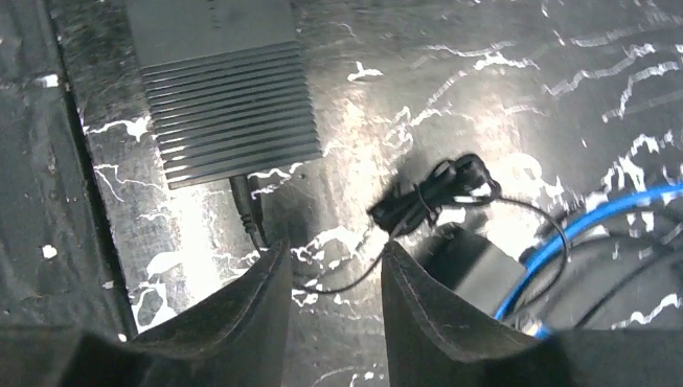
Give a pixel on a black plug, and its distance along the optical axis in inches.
247,208, 7.9 inches

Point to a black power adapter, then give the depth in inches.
483,265, 8.0 inches

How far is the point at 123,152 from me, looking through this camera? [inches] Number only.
8.1

